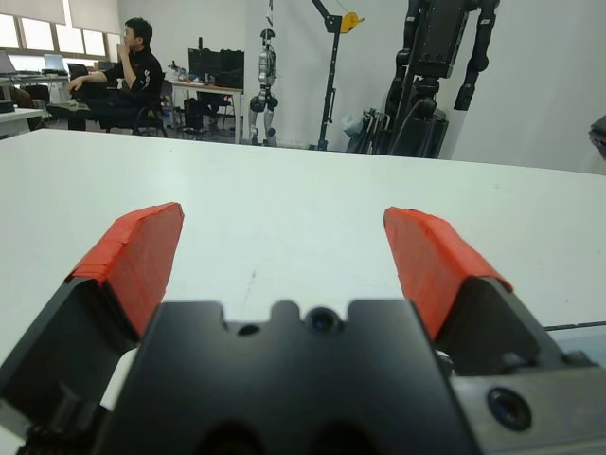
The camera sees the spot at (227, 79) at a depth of 2.95 metres.
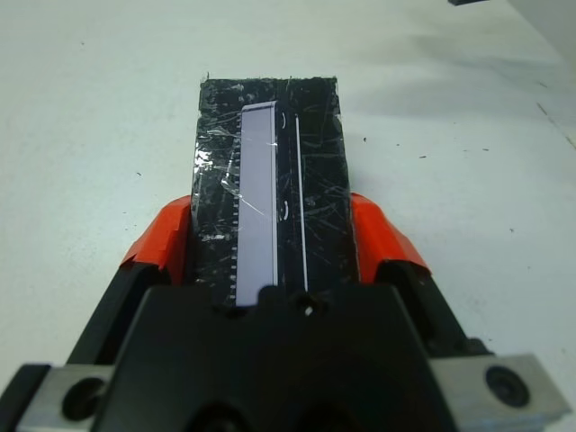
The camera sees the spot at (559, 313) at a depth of 0.11 metres.
